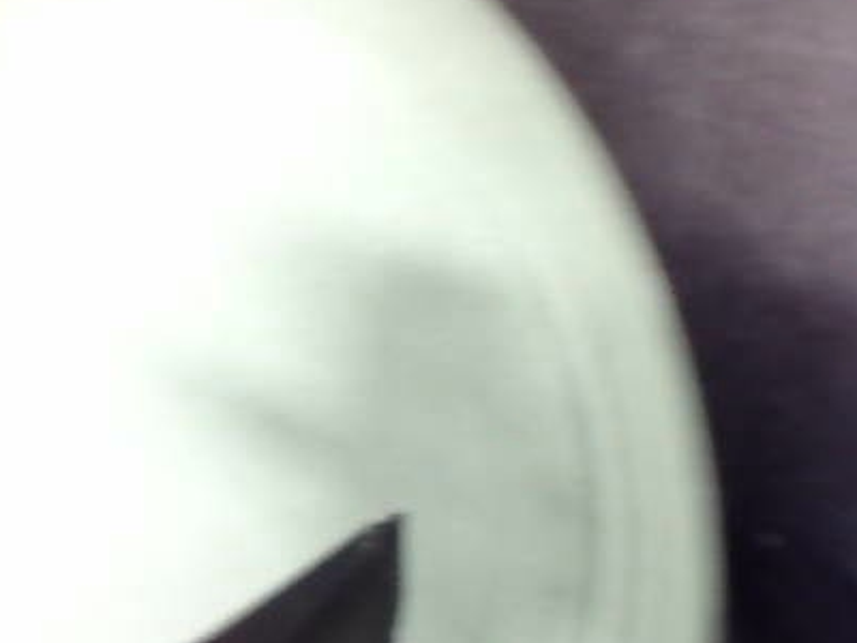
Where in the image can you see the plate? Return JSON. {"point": [193, 260]}
